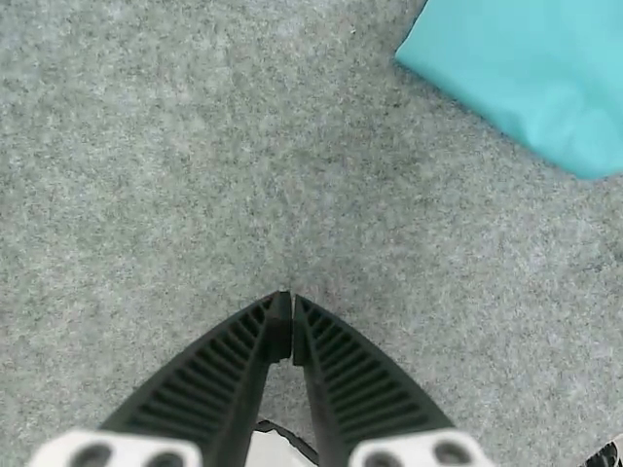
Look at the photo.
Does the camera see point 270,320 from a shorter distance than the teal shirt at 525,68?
yep
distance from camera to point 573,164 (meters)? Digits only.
0.259
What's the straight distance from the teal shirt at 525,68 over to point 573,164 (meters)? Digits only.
0.063
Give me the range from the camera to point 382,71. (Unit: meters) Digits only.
0.270
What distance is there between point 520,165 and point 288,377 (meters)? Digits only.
0.193
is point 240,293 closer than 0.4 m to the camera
yep
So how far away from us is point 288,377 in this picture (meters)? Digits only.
0.256
